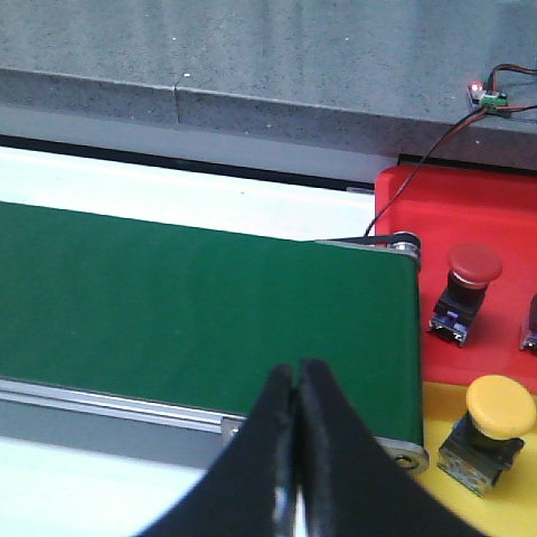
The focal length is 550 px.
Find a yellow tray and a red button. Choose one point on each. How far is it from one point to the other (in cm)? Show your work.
Yellow tray: pixel (524, 506), depth ~ 33.9 cm
Red button: pixel (473, 263), depth ~ 38.6 cm
Difference across the image ~ 14.8 cm
Depth difference = 38.6 - 33.9 = 4.7 cm
Distance = sqrt(difference across the image**2 + depth difference**2) = sqrt(14.8**2 + 4.7**2) = 15.5 cm
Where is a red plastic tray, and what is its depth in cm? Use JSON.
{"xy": [534, 218], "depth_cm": 54.3}
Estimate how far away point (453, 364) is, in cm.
41.5
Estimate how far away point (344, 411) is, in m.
0.09
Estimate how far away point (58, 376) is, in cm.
31.6
